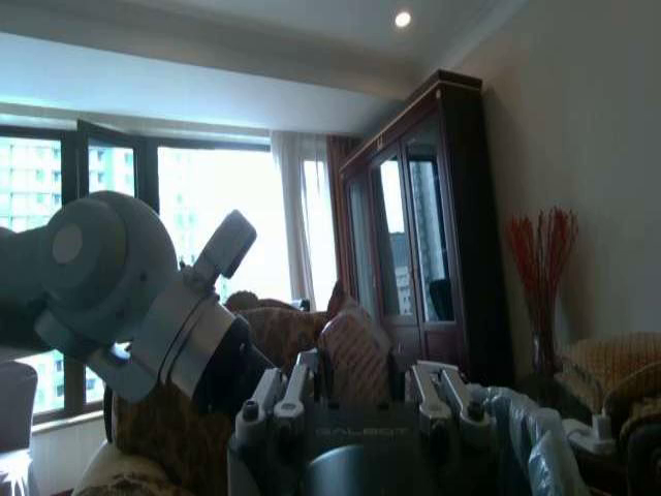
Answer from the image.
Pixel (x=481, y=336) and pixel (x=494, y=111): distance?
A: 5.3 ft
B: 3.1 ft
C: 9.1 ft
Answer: B
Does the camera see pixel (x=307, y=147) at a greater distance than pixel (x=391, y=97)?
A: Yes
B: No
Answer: A
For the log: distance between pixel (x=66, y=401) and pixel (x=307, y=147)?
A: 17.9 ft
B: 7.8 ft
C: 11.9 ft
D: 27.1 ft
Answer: B
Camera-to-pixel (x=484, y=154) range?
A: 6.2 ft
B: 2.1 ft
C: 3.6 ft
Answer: A
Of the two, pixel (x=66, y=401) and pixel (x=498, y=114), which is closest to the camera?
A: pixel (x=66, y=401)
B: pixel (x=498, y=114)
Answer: B
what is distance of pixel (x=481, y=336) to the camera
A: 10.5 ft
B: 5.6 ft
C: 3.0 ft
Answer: B
